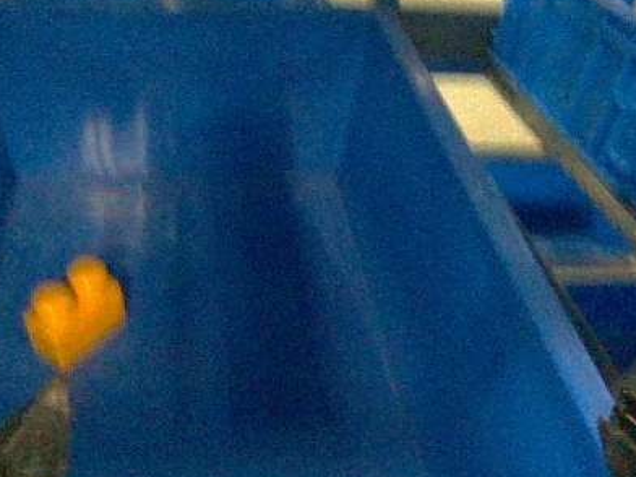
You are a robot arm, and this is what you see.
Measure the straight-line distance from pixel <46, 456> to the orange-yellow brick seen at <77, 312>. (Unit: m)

About 0.409 meters, straight-line.

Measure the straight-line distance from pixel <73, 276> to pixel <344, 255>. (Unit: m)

About 0.236 meters, straight-line.

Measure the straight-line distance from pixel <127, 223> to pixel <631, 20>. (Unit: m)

About 0.565 meters, straight-line.

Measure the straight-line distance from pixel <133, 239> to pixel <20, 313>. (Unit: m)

About 0.122 meters, straight-line.

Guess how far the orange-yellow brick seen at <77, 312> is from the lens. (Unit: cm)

The depth is 46.9 centimeters.

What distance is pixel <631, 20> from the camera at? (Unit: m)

Roughly 0.725 meters from the viewpoint.

